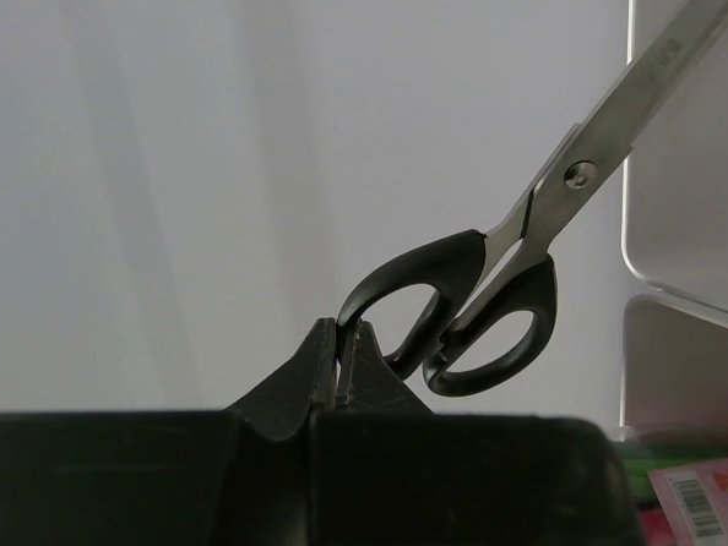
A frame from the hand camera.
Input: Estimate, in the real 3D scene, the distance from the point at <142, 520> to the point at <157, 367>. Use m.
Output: 0.608 m
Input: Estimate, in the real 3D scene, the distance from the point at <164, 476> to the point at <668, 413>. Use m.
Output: 0.149 m
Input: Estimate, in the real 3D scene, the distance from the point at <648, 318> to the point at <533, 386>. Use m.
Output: 0.423 m
